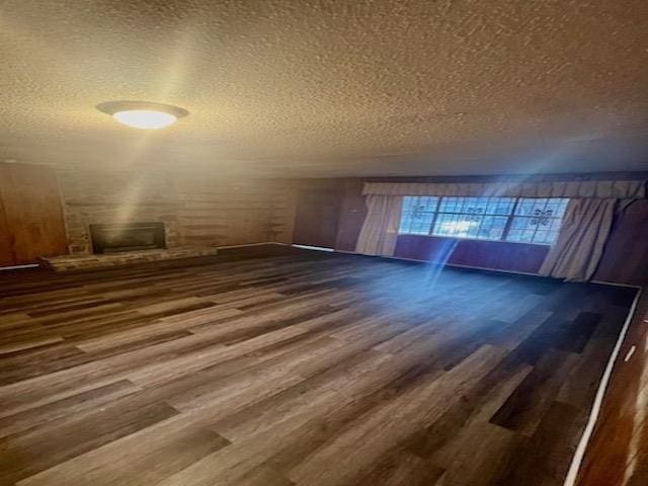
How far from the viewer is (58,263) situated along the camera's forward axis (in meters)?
4.66

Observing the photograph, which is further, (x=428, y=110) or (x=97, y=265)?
(x=97, y=265)

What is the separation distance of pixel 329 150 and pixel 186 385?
251 centimetres

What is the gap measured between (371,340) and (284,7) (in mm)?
2526

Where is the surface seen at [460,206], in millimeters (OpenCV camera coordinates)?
(2843, -771, 6359)

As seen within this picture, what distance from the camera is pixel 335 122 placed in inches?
80.9

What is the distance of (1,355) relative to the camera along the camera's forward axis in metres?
2.20

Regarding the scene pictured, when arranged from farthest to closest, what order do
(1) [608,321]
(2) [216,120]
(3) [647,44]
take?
(1) [608,321], (2) [216,120], (3) [647,44]

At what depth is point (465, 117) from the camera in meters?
1.87

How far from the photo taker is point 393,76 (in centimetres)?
126

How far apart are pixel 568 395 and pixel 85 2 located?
3.02 meters

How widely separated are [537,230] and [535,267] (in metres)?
0.70

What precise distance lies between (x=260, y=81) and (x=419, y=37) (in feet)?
2.35

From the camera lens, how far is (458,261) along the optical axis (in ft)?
20.9

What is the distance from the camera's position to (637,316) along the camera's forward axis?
9.68 feet

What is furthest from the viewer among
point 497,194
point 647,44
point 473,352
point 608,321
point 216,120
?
point 497,194

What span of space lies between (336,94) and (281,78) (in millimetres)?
315

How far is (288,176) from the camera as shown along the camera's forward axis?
7270 mm

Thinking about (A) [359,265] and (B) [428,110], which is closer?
(B) [428,110]

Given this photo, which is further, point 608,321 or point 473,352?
point 608,321

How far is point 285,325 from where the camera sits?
9.80ft

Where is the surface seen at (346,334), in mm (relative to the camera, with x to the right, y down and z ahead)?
(214, 860, 2859)

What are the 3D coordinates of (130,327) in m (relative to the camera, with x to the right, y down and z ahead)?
(-1.76, 0.77, 2.77)
